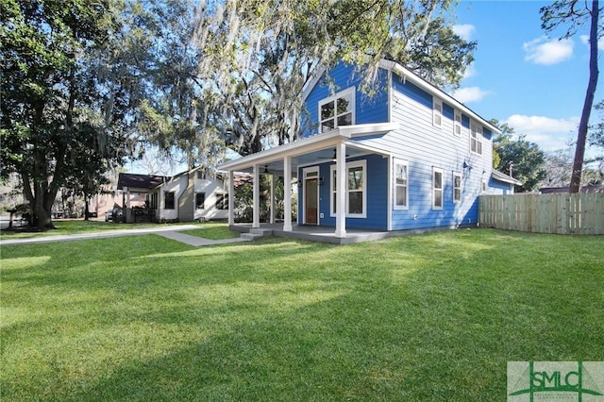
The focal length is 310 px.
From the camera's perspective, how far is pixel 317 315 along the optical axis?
10.6 feet

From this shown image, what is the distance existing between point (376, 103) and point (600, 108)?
40.9ft

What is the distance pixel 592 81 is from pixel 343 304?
13.1 metres

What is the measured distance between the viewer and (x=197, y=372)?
2254 mm

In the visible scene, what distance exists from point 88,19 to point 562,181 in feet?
119

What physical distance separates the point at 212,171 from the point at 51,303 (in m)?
14.0

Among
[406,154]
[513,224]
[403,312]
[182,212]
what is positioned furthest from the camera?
[182,212]

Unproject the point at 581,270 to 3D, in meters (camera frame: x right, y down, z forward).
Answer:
(4.28, 1.06, 4.74)

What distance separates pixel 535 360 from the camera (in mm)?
2361

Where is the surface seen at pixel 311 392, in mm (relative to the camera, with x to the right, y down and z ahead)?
(65, 1246, 2021)

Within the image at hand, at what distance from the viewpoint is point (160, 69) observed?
1439 cm

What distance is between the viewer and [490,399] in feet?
6.41

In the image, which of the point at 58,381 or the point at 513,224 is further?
the point at 513,224

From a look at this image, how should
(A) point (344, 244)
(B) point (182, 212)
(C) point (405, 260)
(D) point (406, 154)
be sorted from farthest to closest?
(B) point (182, 212) > (D) point (406, 154) > (A) point (344, 244) > (C) point (405, 260)

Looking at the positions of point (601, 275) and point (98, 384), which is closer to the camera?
point (98, 384)

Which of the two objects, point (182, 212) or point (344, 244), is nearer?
point (344, 244)

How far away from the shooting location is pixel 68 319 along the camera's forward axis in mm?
3252

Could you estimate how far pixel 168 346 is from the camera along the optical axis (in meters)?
2.63

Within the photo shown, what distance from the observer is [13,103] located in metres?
12.6

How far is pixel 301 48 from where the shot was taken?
25.2 feet

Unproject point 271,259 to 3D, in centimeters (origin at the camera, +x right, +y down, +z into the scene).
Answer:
(-58, 111, 585)

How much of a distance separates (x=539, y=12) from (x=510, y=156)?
63.3 ft

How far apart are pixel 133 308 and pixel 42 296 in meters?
1.52
